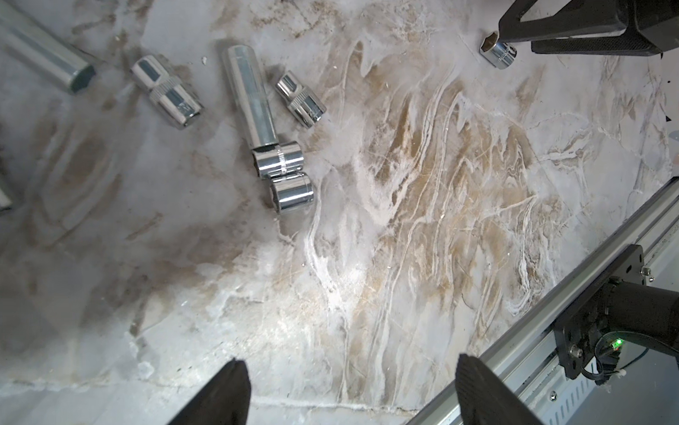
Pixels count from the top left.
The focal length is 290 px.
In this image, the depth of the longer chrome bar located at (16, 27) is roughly 11.5 cm.
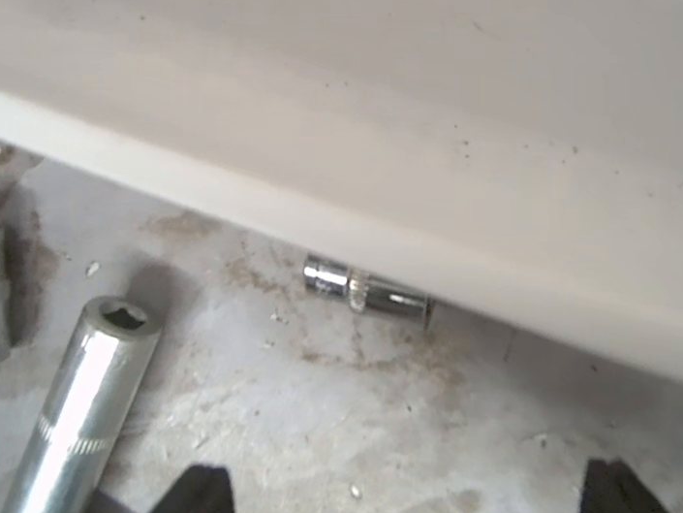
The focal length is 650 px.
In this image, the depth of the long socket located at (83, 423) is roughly 15.3 cm.
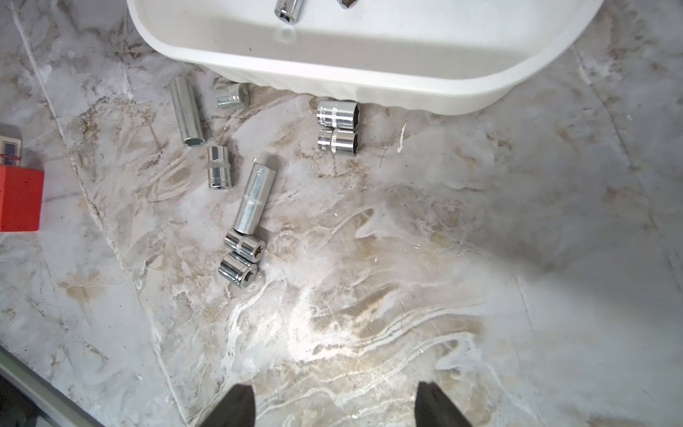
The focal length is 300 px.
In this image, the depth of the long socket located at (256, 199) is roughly 21.4 cm.
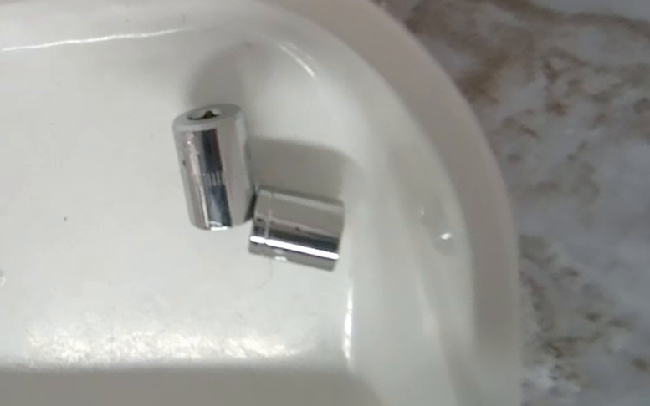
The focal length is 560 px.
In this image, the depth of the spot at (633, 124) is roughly 15.3 cm.
